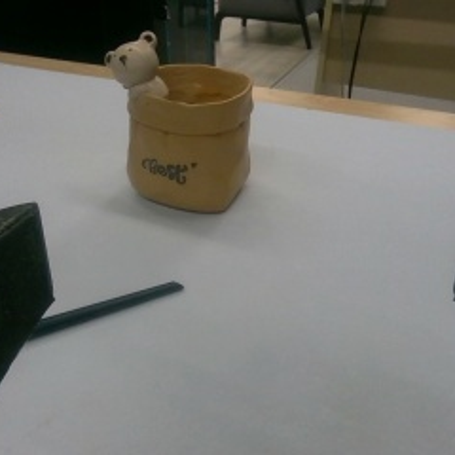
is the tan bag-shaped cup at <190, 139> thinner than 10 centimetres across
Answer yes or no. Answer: Yes.
